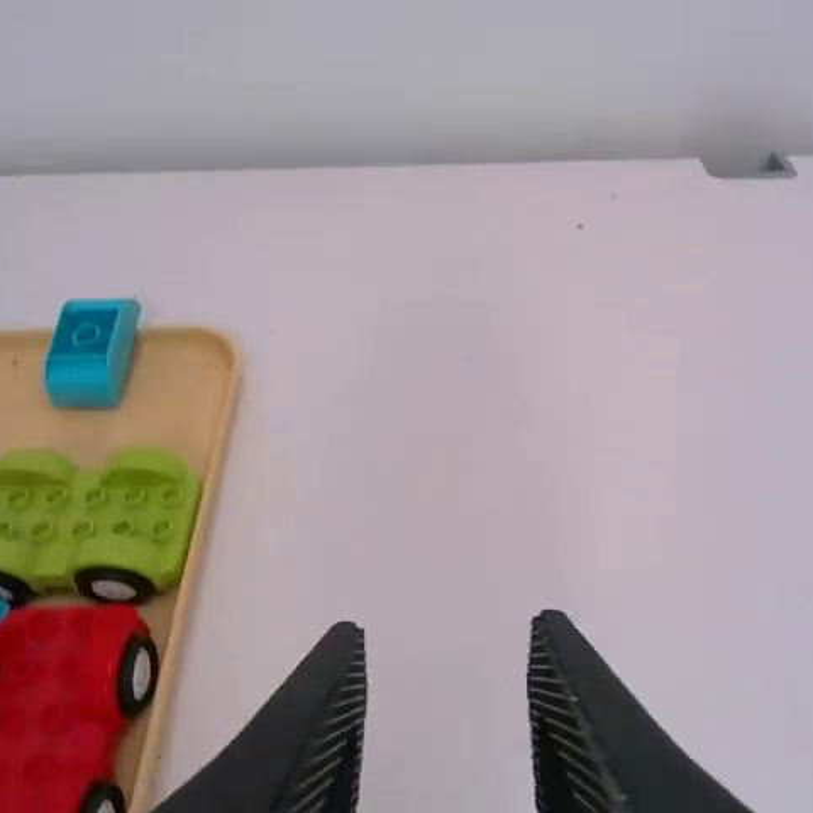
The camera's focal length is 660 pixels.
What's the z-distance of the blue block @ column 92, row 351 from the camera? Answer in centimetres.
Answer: 32.5 cm
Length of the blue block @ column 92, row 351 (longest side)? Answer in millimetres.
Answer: 57 mm
